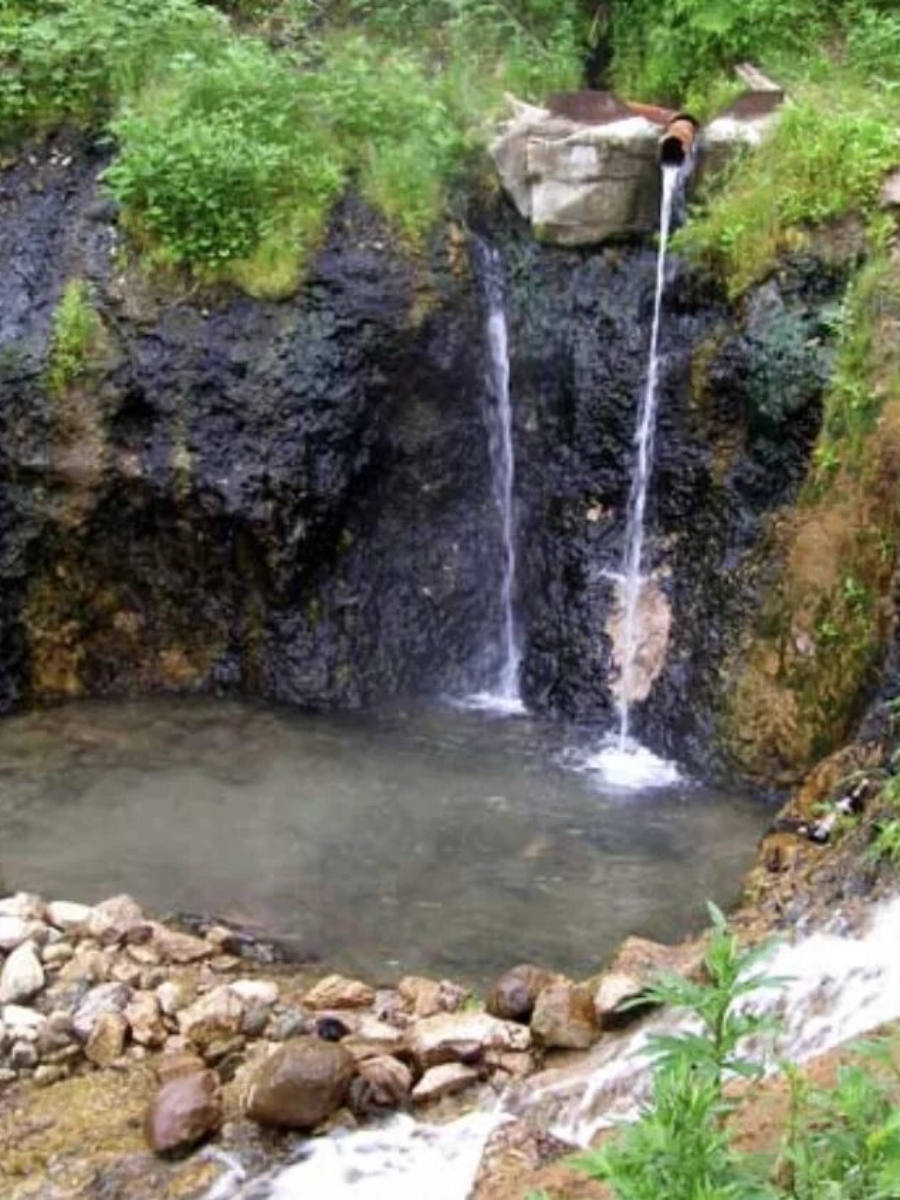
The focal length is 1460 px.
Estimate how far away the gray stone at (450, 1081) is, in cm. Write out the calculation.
Endpoints: (411, 1100), (480, 1071)
Actual size ≈ 24.6 cm
Size in pixels = √((480 - 411)² + (1100 - 1071)²) = 75 px
Distance = focal length · actual size / size in pixels = 1460 · 24.6 / 75 = 478.9 cm
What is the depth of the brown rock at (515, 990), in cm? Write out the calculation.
Endpoints: (532, 964), (502, 1019)
Actual size ≈ 21.8 cm
Size in pixels = √((532 - 502)² + (1019 - 964)²) = 63 px
Distance = focal length · actual size / size in pixels = 1460 · 21.8 / 63 = 505.2 cm
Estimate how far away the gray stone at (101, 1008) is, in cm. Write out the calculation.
Endpoints: (72, 1027), (128, 987)
Actual size ≈ 25.0 cm
Size in pixels = √((128 - 72)² + (1027 - 987)²) = 69 px
Distance = focal length · actual size / size in pixels = 1460 · 25.0 / 69 = 529.0 cm
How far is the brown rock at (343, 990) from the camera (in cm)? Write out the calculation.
Endpoints: (303, 996), (375, 991)
Actual size ≈ 26.6 cm
Size in pixels = √((375 - 303)² + (996 - 991)²) = 72 px
Distance = focal length · actual size / size in pixels = 1460 · 26.6 / 72 = 539.4 cm
